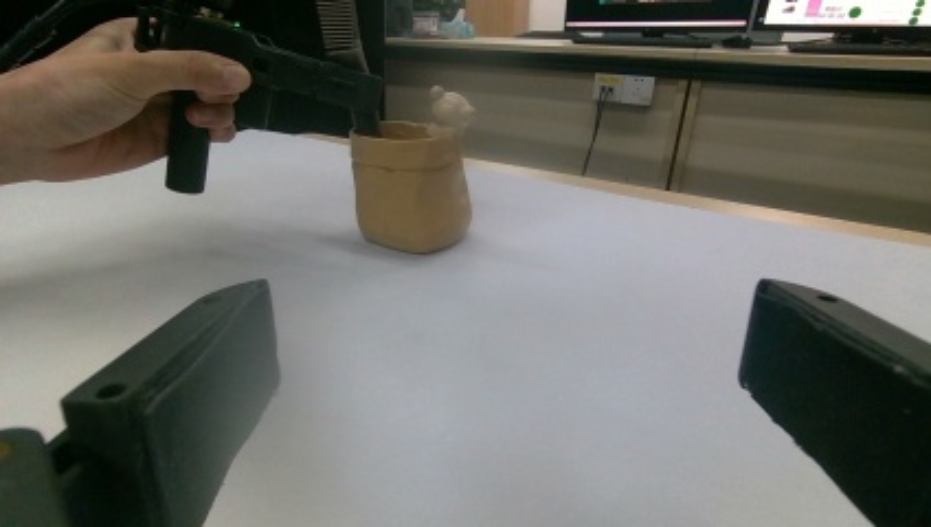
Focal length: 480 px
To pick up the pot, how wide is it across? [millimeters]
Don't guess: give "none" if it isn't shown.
76 mm.
